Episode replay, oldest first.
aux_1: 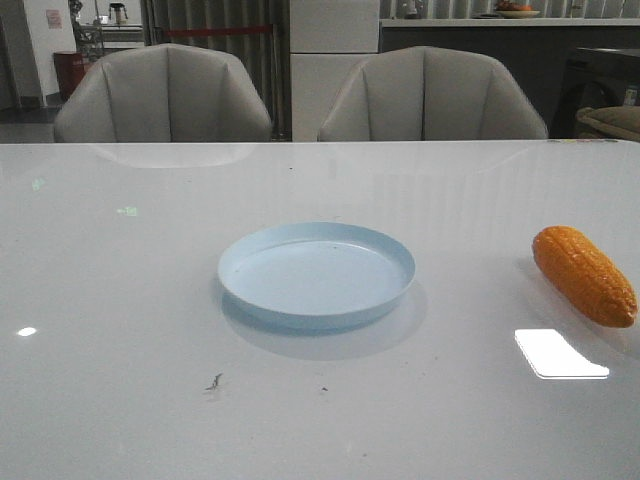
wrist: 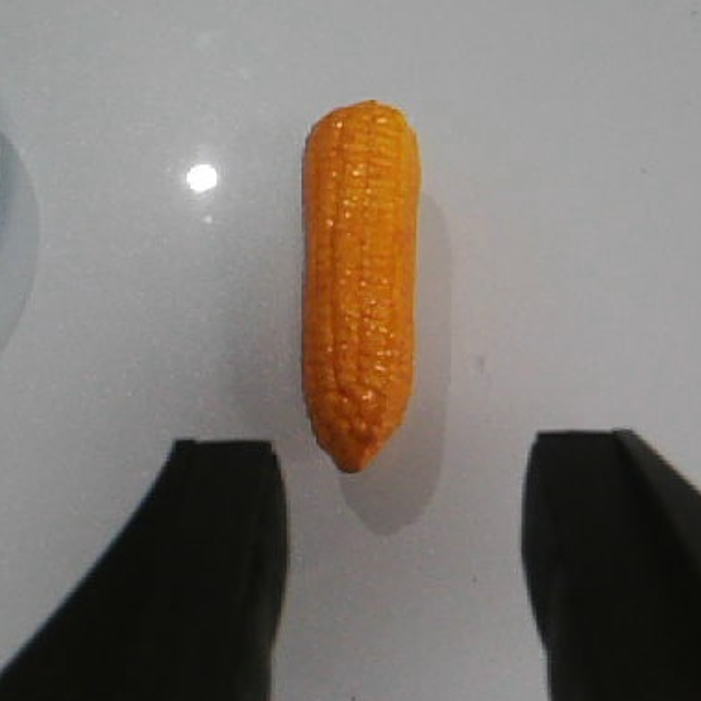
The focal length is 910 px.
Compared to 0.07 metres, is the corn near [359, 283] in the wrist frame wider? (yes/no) No
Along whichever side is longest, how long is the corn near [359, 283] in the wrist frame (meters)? 0.134 metres
